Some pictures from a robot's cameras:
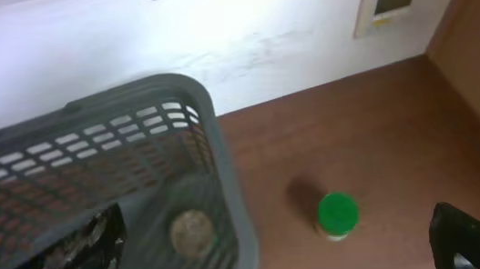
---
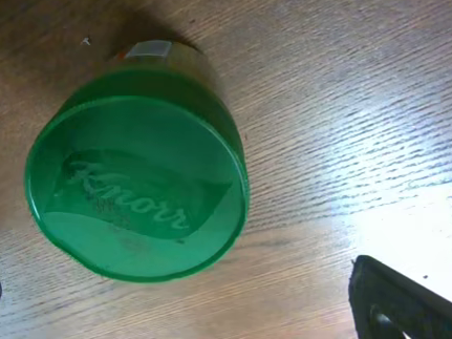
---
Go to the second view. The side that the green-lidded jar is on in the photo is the left.
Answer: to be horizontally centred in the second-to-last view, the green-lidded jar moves left.
